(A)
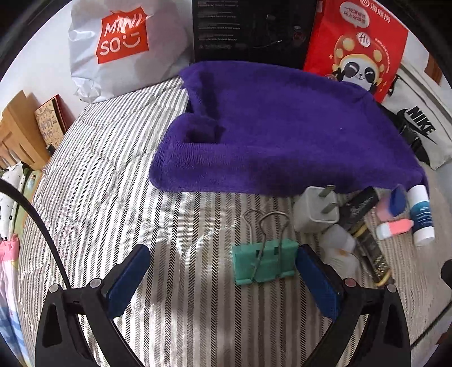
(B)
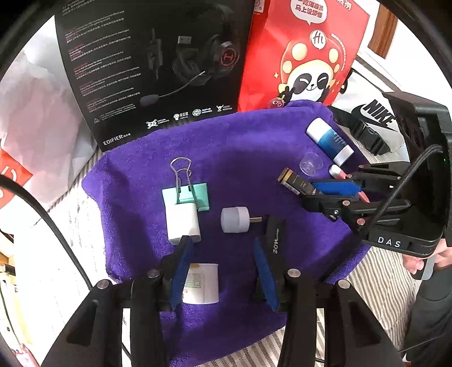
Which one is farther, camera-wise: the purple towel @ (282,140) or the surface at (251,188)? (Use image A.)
The purple towel @ (282,140).
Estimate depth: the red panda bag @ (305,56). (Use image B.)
Roughly 0.164 m.
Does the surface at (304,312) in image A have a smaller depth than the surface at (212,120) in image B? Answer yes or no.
Yes.
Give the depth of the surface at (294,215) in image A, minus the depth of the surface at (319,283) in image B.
0.059 m.
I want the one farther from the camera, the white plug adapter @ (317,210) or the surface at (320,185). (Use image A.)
The surface at (320,185).
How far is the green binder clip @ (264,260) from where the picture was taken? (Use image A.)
Roughly 0.102 m.
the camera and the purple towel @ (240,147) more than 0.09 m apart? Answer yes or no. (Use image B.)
Yes.
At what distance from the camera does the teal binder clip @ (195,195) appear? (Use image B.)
Roughly 0.156 m.
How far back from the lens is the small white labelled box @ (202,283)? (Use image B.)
Roughly 0.111 m.
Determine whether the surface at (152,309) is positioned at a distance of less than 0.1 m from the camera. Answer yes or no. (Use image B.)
Yes.
